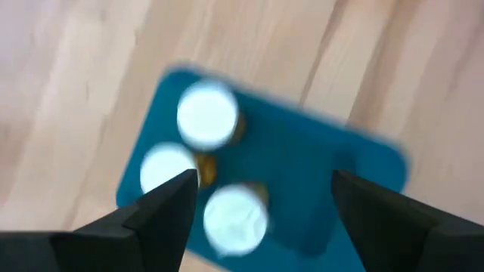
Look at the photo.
[request] Grasp planning: width of the white cap near [236, 218] in centimeters? Answer in JSON.
[reply] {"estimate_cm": 4.4}
[request] camera to the white cap near [236, 218] distance pls
(Unit: centimeters) Answer in JSON.
[reply] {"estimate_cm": 16.5}
